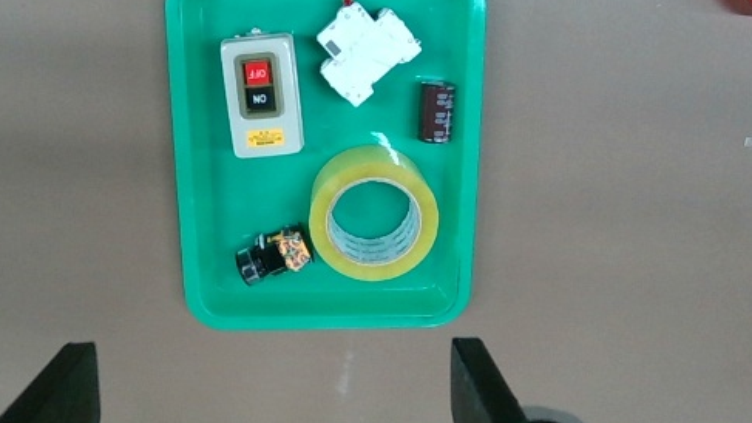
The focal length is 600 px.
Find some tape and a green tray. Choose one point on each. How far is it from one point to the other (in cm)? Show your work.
Tape: at (366, 258), depth ≈ 52.7 cm
Green tray: at (233, 199), depth ≈ 55.5 cm
Difference across the image ≈ 13.0 cm
Depth difference = 55.5 − 52.7 = 2.8 cm
Straight-line distance = √(difference across the image² + depth difference²) = √(13.0² + 2.8²) = 13.3 cm
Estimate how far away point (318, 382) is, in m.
0.603
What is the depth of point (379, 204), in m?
0.557
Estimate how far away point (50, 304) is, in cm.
58.2
